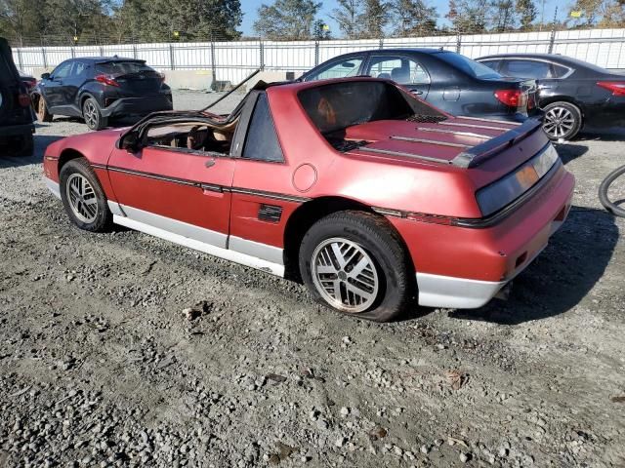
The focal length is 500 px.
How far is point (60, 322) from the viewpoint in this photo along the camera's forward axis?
3.22m

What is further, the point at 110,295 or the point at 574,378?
the point at 110,295

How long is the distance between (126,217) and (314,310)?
2059mm

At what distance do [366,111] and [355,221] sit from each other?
1.30 m

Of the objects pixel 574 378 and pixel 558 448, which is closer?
pixel 558 448

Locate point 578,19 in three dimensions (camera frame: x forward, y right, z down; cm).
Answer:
(3241, 1739, -1407)

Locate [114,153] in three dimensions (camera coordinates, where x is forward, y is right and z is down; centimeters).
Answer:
(418, -167, -68)

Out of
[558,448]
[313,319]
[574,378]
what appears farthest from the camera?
[313,319]

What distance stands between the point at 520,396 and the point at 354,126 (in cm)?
211

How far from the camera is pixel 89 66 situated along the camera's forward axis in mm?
10656

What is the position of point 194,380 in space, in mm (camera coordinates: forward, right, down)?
(2619, -621, 776)

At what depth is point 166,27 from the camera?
5194 centimetres

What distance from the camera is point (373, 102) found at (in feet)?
12.9

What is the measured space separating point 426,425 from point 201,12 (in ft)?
182

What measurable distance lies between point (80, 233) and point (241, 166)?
7.56ft

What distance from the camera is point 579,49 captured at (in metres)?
17.7

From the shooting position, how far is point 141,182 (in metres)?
3.96

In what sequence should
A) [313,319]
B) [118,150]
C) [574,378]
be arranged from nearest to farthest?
[574,378]
[313,319]
[118,150]

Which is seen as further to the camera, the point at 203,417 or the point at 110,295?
the point at 110,295

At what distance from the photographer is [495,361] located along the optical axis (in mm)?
2707

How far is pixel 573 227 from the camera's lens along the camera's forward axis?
4.59 meters

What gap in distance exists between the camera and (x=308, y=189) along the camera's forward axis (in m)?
3.01

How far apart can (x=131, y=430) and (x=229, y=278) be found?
164cm
